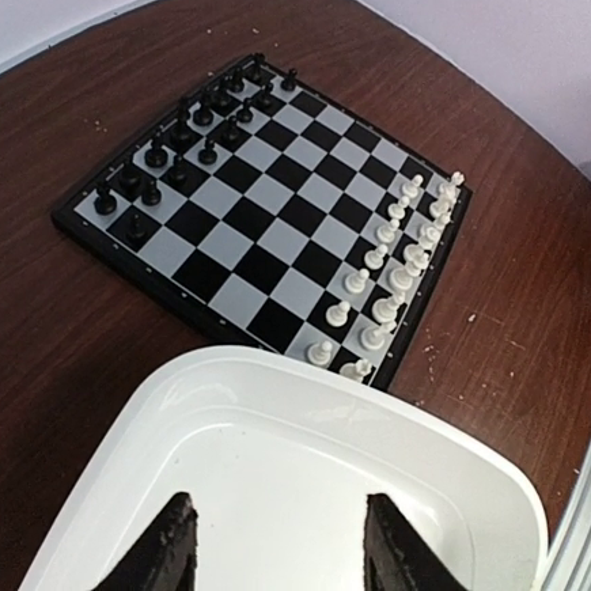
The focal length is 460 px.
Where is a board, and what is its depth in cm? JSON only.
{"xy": [247, 245], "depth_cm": 34.4}
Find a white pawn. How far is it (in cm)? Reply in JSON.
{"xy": [338, 313], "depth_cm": 32.2}
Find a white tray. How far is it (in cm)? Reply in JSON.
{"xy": [279, 444], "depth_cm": 29.1}
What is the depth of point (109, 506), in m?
0.24
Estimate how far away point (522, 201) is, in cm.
47.9
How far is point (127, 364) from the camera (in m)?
0.30
